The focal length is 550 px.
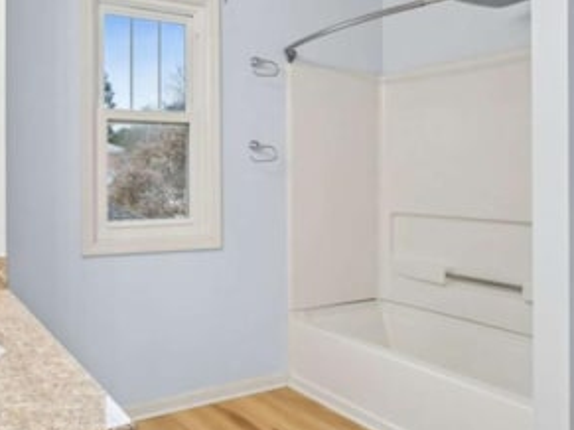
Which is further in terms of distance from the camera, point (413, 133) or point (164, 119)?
point (413, 133)

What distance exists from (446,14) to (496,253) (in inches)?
52.5

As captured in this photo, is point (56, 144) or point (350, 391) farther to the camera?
point (350, 391)

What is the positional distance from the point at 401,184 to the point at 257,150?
0.93 m

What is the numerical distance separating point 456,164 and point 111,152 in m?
1.83

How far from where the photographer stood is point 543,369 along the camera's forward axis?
1.94m

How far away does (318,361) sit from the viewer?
297cm

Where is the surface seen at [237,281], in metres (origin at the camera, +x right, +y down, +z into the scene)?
(-0.28, 0.34, 2.96)

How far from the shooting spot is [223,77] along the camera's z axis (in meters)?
2.83

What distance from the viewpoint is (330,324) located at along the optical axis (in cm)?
316

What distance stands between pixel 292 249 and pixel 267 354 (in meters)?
0.59

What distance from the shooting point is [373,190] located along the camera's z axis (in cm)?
346

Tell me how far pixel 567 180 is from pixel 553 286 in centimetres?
34

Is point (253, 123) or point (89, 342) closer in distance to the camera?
point (89, 342)

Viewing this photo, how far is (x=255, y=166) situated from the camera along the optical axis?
2981mm

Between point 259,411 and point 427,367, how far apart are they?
2.88 ft

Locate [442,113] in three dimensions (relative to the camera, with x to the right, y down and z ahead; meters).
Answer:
(0.84, -0.57, 3.11)

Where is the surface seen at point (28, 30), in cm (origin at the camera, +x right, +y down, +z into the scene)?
(-115, -82, 225)

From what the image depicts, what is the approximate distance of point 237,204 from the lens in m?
2.93

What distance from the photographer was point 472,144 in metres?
2.99

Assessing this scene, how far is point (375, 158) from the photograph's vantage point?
136 inches
